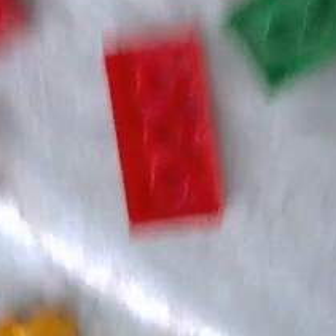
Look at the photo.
[request] Find the real distance, not the image one, between the spot at (5, 161) and the red lego at (161, 131). A rough figure will do.
[reply] 67 mm
[request] Report the depth value at the red lego at (161, 131). A rough figure will do.
[reply] 211 mm
[request] What's the depth of the spot at (5, 161) in this frame? A rough figure will do.
[reply] 244 mm
[request] Depth of the spot at (107, 314) from the viewer? A rough figure will do.
[reply] 244 mm
